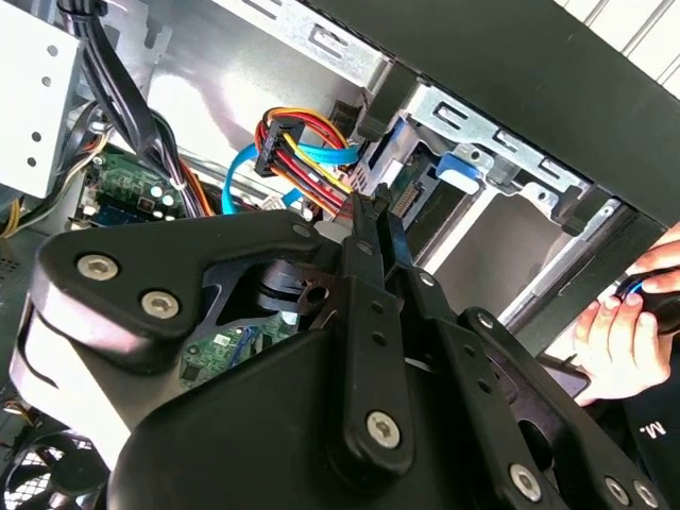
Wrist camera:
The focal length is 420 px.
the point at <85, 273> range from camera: 6.8 centimetres
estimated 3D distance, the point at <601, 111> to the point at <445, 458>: 12.7 centimetres
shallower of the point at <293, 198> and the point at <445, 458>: The point at <445, 458>
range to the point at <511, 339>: 11.4 centimetres
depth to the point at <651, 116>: 14.1 centimetres
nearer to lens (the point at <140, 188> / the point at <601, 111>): The point at <601, 111>
